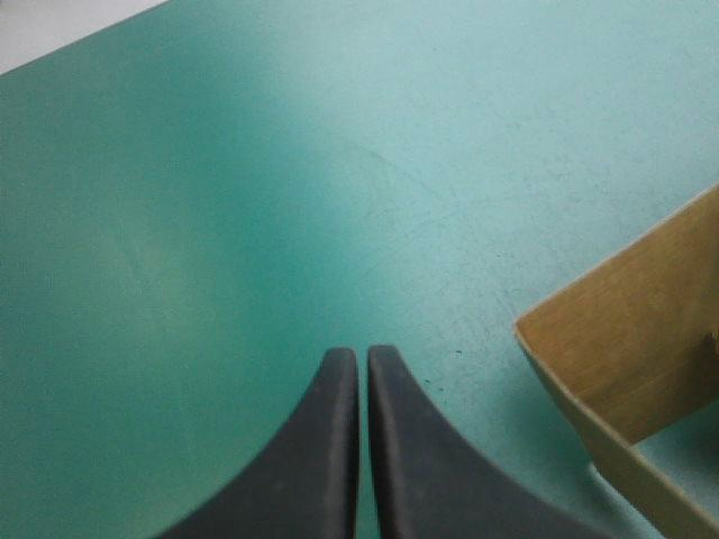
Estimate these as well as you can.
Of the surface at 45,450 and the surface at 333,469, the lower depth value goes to the surface at 333,469.
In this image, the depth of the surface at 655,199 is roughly 39.0 centimetres.
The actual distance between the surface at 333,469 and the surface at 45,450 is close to 40.5 centimetres.
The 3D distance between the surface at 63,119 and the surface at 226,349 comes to 26.7 centimetres.
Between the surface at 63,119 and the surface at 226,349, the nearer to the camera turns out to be the surface at 226,349.
